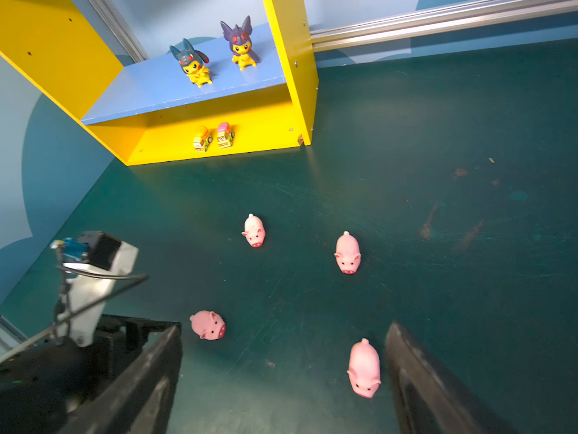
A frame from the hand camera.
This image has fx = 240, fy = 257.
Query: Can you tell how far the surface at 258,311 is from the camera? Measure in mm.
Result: 352
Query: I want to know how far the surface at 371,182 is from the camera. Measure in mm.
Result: 404
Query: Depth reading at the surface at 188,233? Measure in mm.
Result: 457
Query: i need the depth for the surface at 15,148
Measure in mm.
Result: 499
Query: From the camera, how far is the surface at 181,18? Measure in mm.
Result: 606
